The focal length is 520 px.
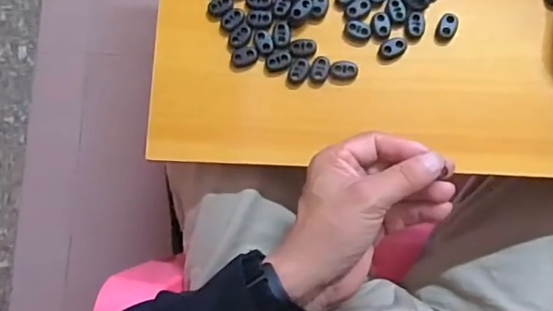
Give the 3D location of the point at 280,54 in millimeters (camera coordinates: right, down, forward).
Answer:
(3, -81, 416)

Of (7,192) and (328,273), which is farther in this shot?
(7,192)

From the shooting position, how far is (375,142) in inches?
14.51

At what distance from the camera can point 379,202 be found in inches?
12.96

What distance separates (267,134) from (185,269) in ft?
0.474

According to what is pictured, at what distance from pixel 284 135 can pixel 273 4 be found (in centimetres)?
10.7

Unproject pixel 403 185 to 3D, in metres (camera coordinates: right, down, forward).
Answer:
(0.082, 0.020, 0.337)

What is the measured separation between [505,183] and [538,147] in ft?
0.294

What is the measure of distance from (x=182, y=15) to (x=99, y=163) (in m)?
0.584

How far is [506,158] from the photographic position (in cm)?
40.8

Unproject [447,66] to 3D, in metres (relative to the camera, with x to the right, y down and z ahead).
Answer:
(0.136, -0.070, 0.412)

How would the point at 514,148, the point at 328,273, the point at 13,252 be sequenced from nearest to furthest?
1. the point at 328,273
2. the point at 514,148
3. the point at 13,252

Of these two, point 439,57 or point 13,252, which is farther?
point 13,252

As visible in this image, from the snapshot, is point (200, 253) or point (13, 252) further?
point (13, 252)

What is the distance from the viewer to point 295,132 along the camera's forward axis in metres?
0.421

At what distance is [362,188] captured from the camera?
0.331 meters

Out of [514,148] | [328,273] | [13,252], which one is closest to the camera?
[328,273]

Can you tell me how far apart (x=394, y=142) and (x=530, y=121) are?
0.399 feet

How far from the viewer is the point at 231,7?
0.425 m

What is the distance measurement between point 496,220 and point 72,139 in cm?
72.4

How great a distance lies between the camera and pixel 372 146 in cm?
36.9

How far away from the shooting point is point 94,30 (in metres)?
0.934

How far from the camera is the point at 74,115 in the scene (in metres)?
0.929
